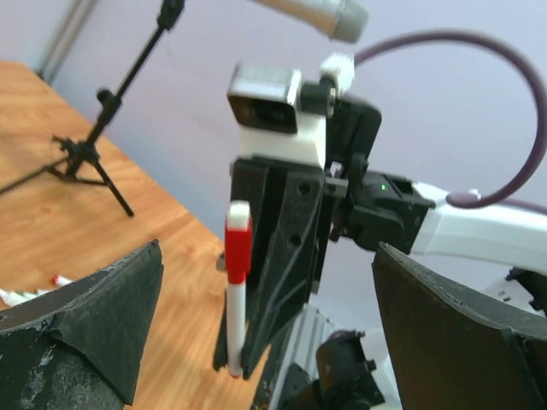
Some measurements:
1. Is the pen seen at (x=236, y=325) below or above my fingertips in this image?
below
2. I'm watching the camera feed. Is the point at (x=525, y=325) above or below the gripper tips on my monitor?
below
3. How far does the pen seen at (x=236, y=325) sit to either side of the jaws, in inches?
left 0.7 in
